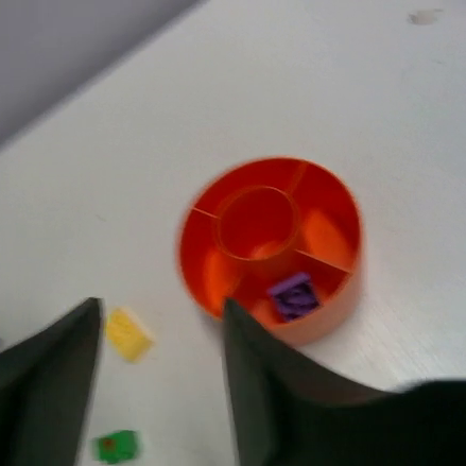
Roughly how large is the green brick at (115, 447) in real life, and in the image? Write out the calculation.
Physical size ≈ 4.0 cm
Edges: (95, 452), (137, 442)
Size in pixels = √((137 - 95)² + (452 - 442)²) = 43 px
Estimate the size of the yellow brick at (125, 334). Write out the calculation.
Physical size ≈ 5.4 cm
Edges: (109, 315), (142, 353)
Size in pixels = √((142 - 109)² + (353 - 315)²) = 50 px
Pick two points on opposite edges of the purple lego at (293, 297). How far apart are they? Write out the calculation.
Physical size ≈ 3.1 cm
Edges: (276, 306), (312, 288)
Size in pixels = √((312 - 276)² + (306 - 288)²) = 40 px
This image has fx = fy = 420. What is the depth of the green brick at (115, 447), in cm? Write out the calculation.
Distance = focal length × physical size / size in pixels = 420 × 4.0 / 43 = 39.1 cm
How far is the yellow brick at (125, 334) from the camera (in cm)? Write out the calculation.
Distance = focal length × physical size / size in pixels = 420 × 5.4 / 50 = 45.4 cm
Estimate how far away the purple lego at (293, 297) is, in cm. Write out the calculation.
Distance = focal length × physical size / size in pixels = 420 × 3.1 / 40 = 32.5 cm
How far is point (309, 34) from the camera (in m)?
0.516
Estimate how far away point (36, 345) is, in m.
0.098
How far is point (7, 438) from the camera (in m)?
0.066
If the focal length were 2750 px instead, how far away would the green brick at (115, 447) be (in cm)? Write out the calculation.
Distance = focal length × physical size / size in pixels = 2750 × 4.0 / 43 = 255.8 cm
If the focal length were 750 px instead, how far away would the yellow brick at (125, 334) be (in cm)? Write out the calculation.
Distance = focal length × physical size / size in pixels = 750 × 5.4 / 50 = 81.0 cm
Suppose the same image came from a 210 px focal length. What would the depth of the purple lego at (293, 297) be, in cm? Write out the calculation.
Distance = focal length × physical size / size in pixels = 210 × 3.1 / 40 = 16.3 cm
